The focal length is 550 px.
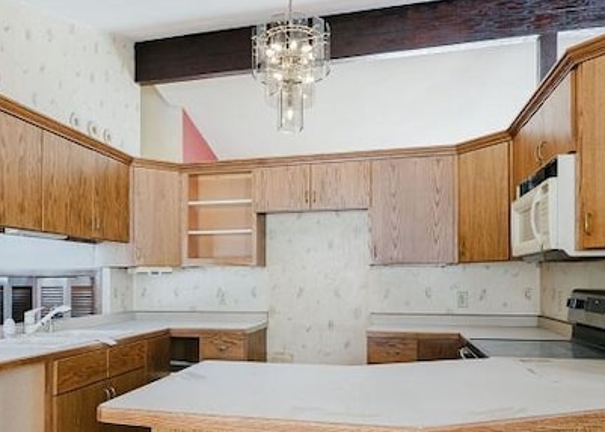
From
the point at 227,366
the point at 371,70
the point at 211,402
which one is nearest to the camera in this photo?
the point at 211,402

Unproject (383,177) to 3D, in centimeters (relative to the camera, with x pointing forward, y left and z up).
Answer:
(386, -56, 26)

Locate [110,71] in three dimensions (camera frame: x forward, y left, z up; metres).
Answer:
(4.02, 1.40, 1.04)

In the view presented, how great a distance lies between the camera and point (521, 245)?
109 inches

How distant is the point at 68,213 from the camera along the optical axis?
10.3ft

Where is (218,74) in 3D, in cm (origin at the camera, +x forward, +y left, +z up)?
(404, 62, 102)

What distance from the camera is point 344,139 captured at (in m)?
5.84

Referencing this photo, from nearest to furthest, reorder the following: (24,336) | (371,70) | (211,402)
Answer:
(211,402), (24,336), (371,70)

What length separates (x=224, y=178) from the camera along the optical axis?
421cm

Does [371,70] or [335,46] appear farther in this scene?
[371,70]

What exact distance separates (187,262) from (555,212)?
8.53 ft

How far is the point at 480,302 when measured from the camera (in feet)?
12.9

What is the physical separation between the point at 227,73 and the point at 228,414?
10.2 ft

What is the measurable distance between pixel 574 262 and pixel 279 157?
2018 millimetres

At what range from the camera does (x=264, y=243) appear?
422cm

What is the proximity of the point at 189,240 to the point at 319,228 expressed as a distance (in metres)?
0.99

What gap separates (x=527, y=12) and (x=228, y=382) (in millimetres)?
3036

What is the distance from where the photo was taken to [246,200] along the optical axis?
412 cm

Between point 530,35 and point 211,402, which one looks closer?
point 211,402

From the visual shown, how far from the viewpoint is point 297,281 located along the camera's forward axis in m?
4.17

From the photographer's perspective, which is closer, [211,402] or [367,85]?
[211,402]

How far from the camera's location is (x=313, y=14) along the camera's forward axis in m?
3.80

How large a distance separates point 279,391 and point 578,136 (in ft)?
4.76
